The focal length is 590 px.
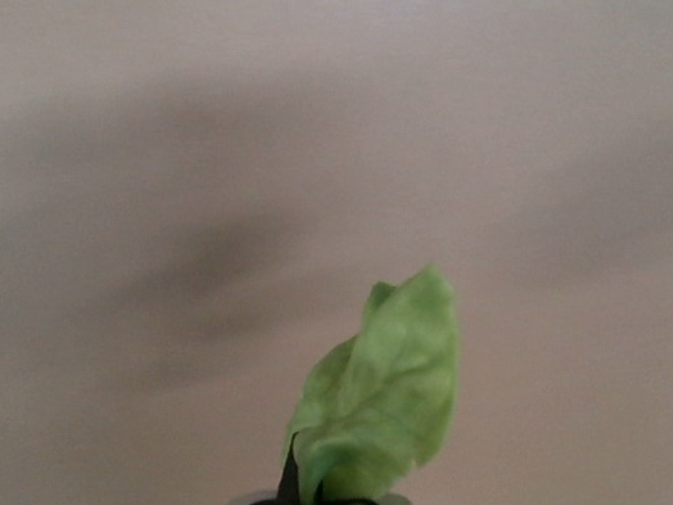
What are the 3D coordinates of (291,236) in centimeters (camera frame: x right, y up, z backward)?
(-2.4, 0.9, -31.7)

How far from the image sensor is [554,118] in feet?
0.980

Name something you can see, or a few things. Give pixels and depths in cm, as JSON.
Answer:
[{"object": "lettuce", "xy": [386, 389], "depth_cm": 14.3}]

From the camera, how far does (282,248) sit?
319 mm

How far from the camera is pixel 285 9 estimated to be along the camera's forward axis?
0.904 ft

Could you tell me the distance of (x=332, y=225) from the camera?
0.315m

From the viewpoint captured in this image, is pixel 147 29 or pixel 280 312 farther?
pixel 280 312

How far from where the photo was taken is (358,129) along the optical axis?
297 millimetres

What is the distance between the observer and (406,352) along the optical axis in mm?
145

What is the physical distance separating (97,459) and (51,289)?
0.372 ft

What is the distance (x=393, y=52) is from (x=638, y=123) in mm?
135

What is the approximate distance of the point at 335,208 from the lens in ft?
1.024

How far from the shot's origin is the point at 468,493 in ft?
1.276

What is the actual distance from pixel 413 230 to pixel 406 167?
3.5 centimetres

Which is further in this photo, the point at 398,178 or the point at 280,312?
the point at 280,312

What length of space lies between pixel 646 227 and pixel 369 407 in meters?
0.251

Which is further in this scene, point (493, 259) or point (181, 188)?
point (493, 259)

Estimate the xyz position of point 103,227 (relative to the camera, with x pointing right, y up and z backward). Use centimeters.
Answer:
(-12.0, 1.3, -31.1)
